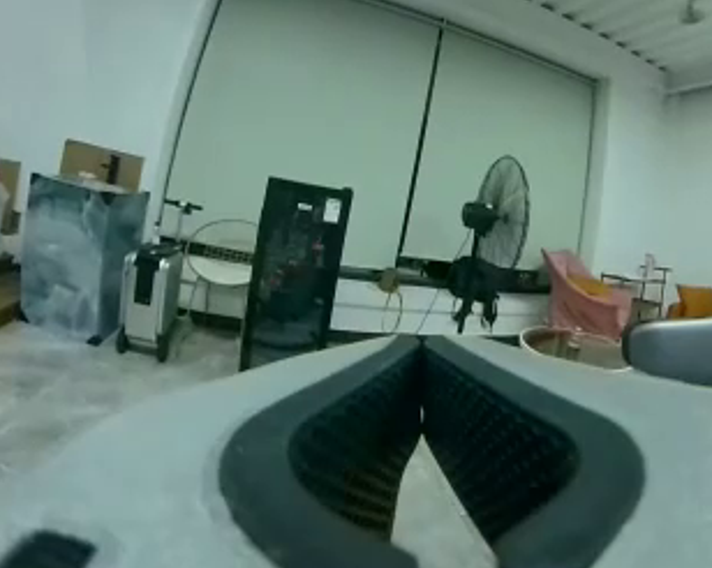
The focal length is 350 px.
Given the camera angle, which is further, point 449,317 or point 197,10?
point 449,317

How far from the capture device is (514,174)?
1.878 m

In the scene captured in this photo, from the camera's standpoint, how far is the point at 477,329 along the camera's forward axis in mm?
2775

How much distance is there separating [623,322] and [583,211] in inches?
46.77

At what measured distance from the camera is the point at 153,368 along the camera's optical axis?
180.0 cm

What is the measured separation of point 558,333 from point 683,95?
3.183 meters

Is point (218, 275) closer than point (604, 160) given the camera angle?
Yes

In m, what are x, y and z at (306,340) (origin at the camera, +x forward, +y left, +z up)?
(1.736, 0.234, -0.270)

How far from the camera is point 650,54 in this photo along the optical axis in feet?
6.963

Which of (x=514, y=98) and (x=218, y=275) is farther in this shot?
(x=514, y=98)

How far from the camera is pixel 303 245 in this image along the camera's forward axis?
1606 mm

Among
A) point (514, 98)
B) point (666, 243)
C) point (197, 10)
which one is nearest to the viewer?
point (197, 10)

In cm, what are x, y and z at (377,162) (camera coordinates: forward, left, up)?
(250.3, -15.1, 90.0)

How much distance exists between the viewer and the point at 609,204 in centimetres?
266.0

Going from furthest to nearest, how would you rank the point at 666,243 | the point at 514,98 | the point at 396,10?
the point at 666,243 > the point at 514,98 > the point at 396,10

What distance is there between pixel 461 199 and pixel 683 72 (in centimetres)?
288.2

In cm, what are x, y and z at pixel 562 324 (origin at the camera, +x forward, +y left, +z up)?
(242.8, -151.8, -38.7)

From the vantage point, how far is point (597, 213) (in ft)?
8.840

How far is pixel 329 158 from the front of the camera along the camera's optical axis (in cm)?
244.0

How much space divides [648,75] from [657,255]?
195.7cm

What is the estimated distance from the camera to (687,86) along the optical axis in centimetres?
214.1

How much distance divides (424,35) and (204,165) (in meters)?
1.989

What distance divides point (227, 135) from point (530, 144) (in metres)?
2.503
